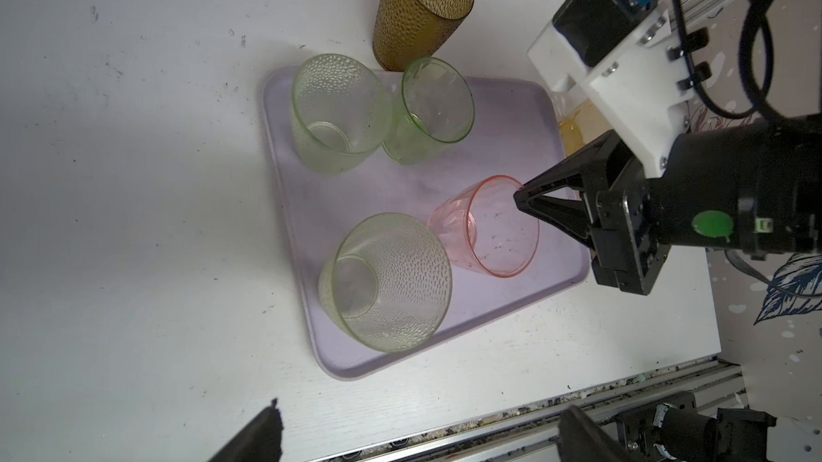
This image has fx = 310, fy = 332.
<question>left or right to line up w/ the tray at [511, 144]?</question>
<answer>right</answer>
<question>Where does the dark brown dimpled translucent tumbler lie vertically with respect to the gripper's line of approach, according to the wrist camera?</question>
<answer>5.3 in up</answer>
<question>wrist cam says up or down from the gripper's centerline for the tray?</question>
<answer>up</answer>
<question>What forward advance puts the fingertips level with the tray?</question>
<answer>14.2 in</answer>
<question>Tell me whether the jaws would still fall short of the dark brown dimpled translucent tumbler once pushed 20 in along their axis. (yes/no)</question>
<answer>no</answer>
